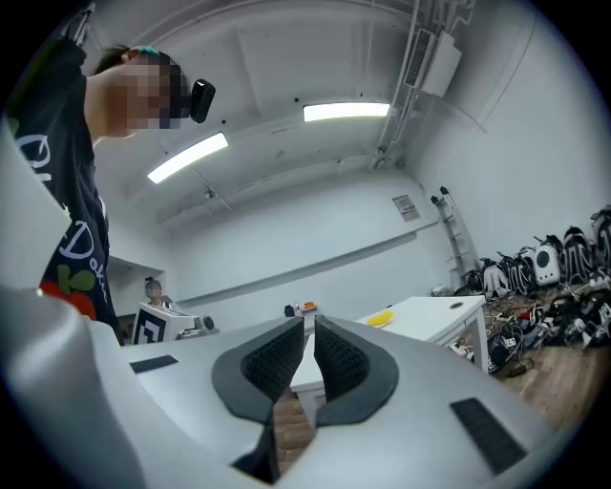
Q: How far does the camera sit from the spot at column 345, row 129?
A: 2.07 m.
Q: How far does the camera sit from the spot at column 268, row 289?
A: 2.28 m.
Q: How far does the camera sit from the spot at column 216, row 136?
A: 1.23 m.
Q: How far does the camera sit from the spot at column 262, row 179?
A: 2.36 m.
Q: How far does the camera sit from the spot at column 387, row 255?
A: 2.31 m.
